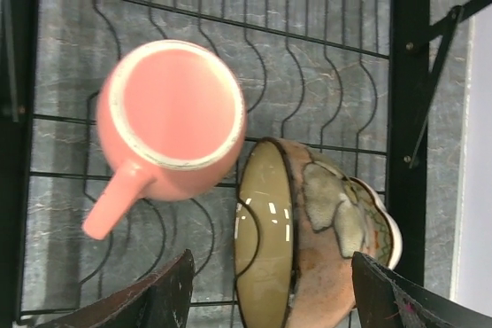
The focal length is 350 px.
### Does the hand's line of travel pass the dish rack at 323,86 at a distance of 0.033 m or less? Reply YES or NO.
NO

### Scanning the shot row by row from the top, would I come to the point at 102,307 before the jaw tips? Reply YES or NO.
NO

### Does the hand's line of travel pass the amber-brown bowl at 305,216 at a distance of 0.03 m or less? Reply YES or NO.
YES

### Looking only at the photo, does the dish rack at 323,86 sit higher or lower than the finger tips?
higher

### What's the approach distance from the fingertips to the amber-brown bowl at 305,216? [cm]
2.2 cm

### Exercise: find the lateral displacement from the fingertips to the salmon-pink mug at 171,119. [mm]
44 mm to the left

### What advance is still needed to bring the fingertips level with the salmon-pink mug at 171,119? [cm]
4.9 cm

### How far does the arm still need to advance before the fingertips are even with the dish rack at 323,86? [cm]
21.5 cm

